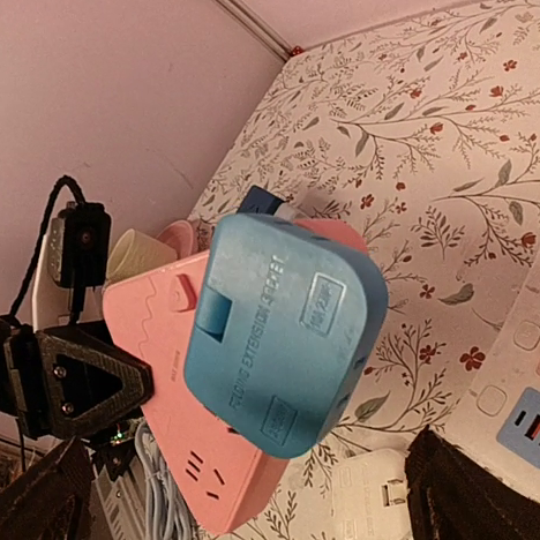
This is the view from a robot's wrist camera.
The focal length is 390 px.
Operator: Suppose the pink adapter at column 225, row 477 stays put and the white adapter at column 369, row 481 gets nudged toward it. Seen from the camera, does the white adapter at column 369, row 481 slide right or left?
A: right
B: left
Robot: B: left
Operator: In the unaltered camera image, is the white adapter at column 369, row 481 to the left or right of the gripper?
A: right
B: left
Robot: A: right
